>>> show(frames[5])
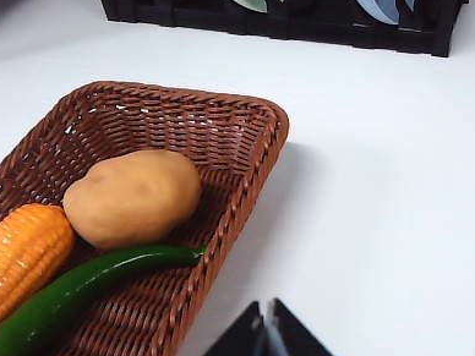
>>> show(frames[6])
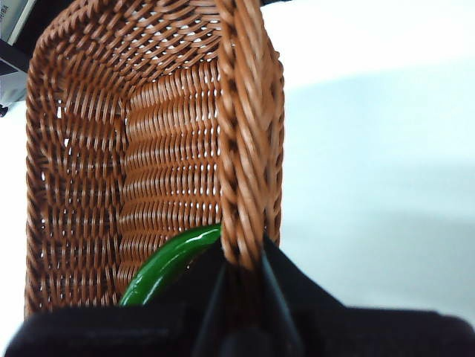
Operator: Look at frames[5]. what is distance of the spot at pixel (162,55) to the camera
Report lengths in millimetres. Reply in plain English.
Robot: The spot at pixel (162,55) sits 627 millimeters from the camera.
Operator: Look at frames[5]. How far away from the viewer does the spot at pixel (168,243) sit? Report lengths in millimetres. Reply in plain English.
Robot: Relative to the camera, the spot at pixel (168,243) sits at a depth of 405 millimeters.
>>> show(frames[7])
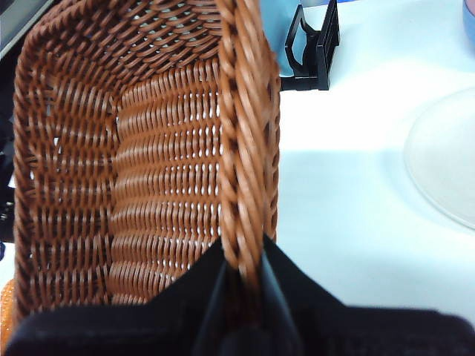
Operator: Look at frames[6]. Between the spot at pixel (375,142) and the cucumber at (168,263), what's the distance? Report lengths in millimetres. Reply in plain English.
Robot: The Euclidean distance from the spot at pixel (375,142) to the cucumber at (168,263) measures 238 millimeters.
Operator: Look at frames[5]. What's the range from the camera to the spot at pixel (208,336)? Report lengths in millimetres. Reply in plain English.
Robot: The scene depth at the spot at pixel (208,336) is 357 millimeters.
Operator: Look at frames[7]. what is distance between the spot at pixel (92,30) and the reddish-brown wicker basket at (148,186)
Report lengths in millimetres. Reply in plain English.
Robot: The spot at pixel (92,30) and the reddish-brown wicker basket at (148,186) are 105 millimeters apart.
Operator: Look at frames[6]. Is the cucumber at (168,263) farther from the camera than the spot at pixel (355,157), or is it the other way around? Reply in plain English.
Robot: Checking the cucumber at (168,263) against the spot at pixel (355,157), the farther from the camera turns out to be the spot at pixel (355,157).
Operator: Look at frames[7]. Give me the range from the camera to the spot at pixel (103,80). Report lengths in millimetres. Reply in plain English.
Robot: The camera sees the spot at pixel (103,80) at a depth of 249 millimeters.
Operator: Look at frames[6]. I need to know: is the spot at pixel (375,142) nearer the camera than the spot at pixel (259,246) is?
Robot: No
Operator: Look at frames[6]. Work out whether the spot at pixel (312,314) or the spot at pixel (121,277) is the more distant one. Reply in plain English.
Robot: Of the spot at pixel (312,314) and the spot at pixel (121,277), the more distant from the viewpoint is the spot at pixel (121,277).
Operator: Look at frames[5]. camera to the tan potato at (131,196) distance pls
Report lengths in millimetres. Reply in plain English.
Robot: The distance between the camera and the tan potato at (131,196) comes out to 359 millimeters.
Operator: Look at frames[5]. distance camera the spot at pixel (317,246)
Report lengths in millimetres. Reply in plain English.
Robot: The camera sees the spot at pixel (317,246) at a depth of 398 millimeters.
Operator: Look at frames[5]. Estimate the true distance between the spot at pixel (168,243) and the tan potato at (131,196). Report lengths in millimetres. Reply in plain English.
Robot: The segment joining the spot at pixel (168,243) and the tan potato at (131,196) has a length of 61 millimeters.
